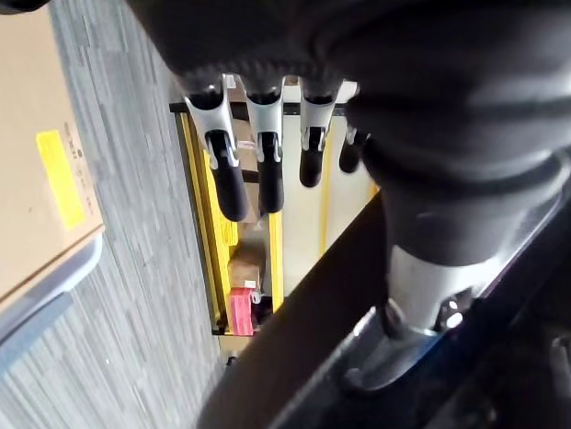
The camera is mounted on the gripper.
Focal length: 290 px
Query: When you look at this picture and think about how far things are from the camera, which would you say is nearer, the point at (122, 126) or the point at (499, 378)?
[1] the point at (122, 126)
[2] the point at (499, 378)
Result: [2] the point at (499, 378)
Query: When you look at this picture and think about how far things are from the camera, which would you say is nearer, the point at (34, 236) or the point at (296, 56)?
[1] the point at (296, 56)
[2] the point at (34, 236)
Result: [1] the point at (296, 56)
Query: When you look at this picture and think about how far things are from the camera, which would you say is nearer, the point at (387, 155) or the point at (108, 312)?
[1] the point at (387, 155)
[2] the point at (108, 312)
Result: [1] the point at (387, 155)
Query: Judge whether the point at (259, 64) lies more than 0.05 m away from the camera.
[1] Yes
[2] No
Result: [1] Yes
